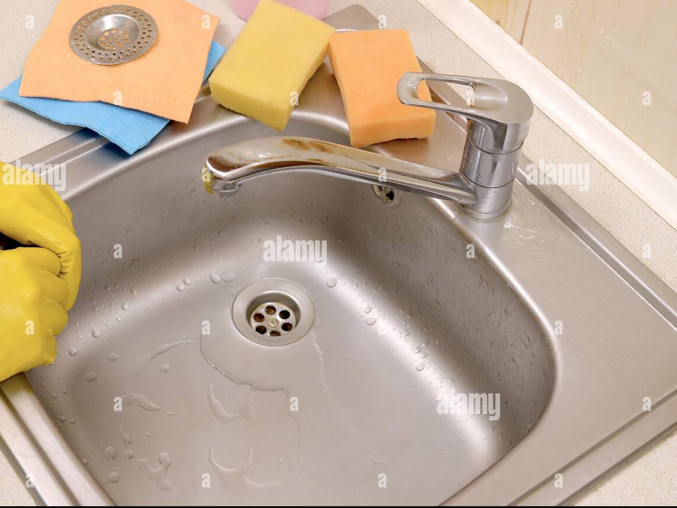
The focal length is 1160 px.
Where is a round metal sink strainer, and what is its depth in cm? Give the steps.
Position in the image: (113, 34)
Edges: (70, 41), (156, 27)
Size in pixels = √((156 − 70)² + (41 − 27)²) = 87 px
Physical size ≈ 7.5 cm
Distance = focal length × physical size / size in pixels = 1160 × 7.5 / 87 = 100.0 cm
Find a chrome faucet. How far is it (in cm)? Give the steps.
Position in the image: (372, 168)
Edges: (205, 170), (523, 138)
Size in pixels = √((523 − 205)² + (170 − 138)²) = 320 px
Physical size ≈ 23.2 cm
Distance = focal length × physical size / size in pixels = 1160 × 23.2 / 320 = 84.1 cm
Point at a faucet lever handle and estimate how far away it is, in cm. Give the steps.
Position in the image: (485, 109)
Edges: (399, 79), (527, 127)
Size in pixels = √((527 − 399)² + (127 − 79)²) = 137 px
Physical size ≈ 9.9 cm
Distance = focal length × physical size / size in pixels = 1160 × 9.9 / 137 = 83.8 cm
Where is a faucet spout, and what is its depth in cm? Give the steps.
Position in the image: (328, 163)
Edges: (207, 156), (471, 184)
Size in pixels = √((471 − 207)² + (184 − 156)²) = 265 px
Physical size ≈ 19.0 cm
Distance = focal length × physical size / size in pixels = 1160 × 19.0 / 265 = 83.2 cm
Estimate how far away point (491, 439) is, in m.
0.931
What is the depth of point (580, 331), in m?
0.862
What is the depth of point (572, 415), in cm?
82.5
